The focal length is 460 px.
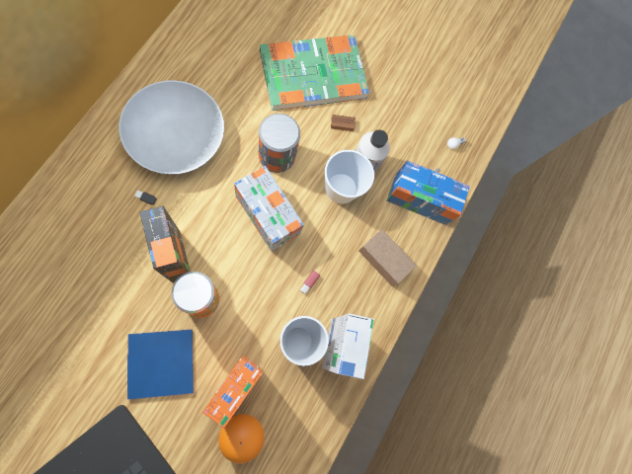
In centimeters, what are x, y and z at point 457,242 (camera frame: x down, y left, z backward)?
(2.1, -55.7, -180.9)

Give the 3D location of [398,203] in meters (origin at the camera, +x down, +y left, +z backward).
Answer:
(-0.066, -0.165, -0.919)

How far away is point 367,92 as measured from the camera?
954mm

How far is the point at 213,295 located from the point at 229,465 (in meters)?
0.30

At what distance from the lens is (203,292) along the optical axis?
723mm

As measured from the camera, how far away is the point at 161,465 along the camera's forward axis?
2.490 ft

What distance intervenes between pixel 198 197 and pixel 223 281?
169mm

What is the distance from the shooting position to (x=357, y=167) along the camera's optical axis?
88.5 cm

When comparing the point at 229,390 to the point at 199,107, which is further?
the point at 199,107

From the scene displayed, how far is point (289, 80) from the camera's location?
93.7 cm

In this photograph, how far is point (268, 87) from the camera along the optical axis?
0.95 metres

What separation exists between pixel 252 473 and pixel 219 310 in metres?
0.28

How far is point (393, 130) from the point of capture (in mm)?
966

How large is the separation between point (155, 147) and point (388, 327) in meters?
0.56

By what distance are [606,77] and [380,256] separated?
1873 mm

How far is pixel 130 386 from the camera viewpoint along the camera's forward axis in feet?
2.57

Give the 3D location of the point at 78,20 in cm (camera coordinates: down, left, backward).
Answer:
(-34.7, 38.0, -73.7)

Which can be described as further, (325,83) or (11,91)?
(325,83)

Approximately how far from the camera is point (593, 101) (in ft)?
6.70

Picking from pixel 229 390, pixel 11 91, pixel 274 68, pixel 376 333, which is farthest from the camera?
pixel 274 68

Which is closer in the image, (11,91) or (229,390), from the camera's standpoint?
(229,390)

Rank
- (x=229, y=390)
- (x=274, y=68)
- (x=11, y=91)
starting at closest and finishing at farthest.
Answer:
(x=229, y=390)
(x=11, y=91)
(x=274, y=68)

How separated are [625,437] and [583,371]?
177mm
